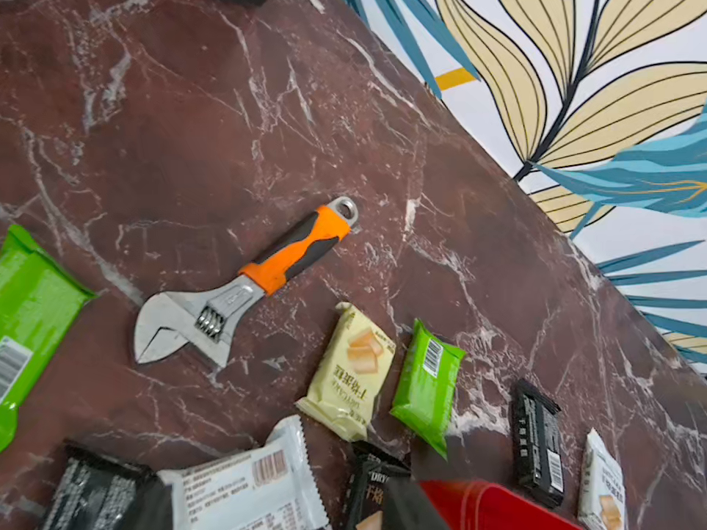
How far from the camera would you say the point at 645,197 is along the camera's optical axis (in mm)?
615

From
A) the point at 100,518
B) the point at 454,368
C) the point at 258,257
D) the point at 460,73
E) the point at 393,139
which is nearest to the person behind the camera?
the point at 100,518

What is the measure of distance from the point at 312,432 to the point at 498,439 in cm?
18.7

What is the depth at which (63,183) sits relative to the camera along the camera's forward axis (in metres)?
0.25

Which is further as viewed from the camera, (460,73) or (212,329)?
(460,73)

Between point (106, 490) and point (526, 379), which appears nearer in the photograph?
point (106, 490)

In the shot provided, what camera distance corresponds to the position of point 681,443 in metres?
0.66

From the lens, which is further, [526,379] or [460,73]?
[460,73]

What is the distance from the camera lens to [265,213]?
1.116ft

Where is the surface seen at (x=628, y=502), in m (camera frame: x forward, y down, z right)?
(0.538, 0.208, 0.254)

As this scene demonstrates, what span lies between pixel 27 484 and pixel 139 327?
80mm

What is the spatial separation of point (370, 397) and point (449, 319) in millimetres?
128

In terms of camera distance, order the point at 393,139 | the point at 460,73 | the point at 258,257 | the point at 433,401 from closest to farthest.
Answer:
the point at 258,257 → the point at 433,401 → the point at 393,139 → the point at 460,73

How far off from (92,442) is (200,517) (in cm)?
6.3

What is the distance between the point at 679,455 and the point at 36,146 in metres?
0.71

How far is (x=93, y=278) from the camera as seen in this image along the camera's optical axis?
9.78 inches

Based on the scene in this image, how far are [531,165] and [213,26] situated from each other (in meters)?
0.41

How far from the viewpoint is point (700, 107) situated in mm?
528

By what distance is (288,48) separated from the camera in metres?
0.41

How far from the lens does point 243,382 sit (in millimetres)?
292

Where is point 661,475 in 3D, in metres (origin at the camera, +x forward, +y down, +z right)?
(0.599, 0.203, 0.316)

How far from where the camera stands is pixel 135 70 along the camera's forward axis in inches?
11.80

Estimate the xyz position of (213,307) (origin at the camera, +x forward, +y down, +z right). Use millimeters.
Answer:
(282, 23, -83)
